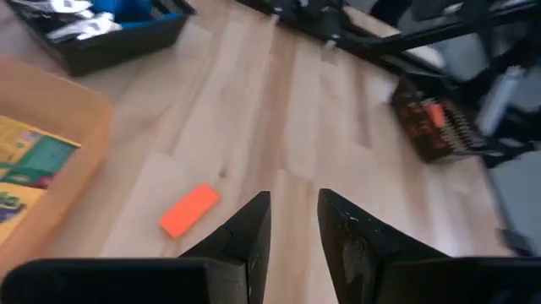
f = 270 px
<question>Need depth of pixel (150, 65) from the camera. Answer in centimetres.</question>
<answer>32.4 cm.</answer>
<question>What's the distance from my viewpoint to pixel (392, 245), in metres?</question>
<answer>0.063 m.</answer>
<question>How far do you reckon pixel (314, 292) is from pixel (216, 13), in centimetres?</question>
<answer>41.2 cm.</answer>
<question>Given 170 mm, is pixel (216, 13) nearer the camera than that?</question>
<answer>No.</answer>
